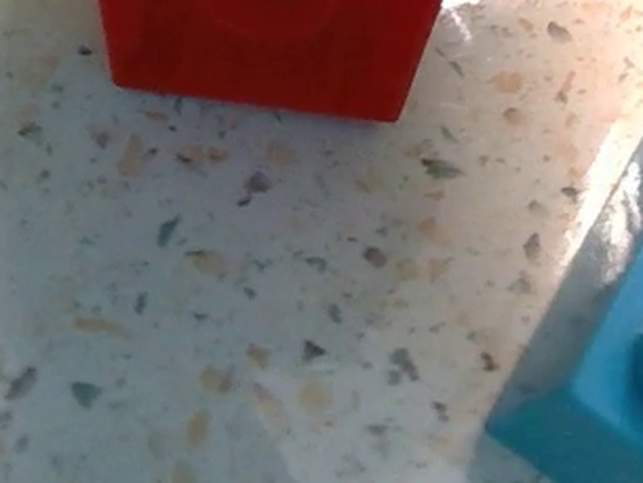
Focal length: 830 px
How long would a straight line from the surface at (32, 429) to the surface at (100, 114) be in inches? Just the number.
1.3
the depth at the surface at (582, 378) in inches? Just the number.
2.7
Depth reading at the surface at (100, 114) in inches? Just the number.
3.5
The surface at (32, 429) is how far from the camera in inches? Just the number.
3.0
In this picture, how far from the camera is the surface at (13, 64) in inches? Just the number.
3.5
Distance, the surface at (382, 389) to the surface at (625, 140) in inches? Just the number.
1.7
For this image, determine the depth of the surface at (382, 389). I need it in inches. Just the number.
3.3
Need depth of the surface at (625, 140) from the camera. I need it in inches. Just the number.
3.9
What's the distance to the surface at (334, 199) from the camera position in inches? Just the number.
3.5
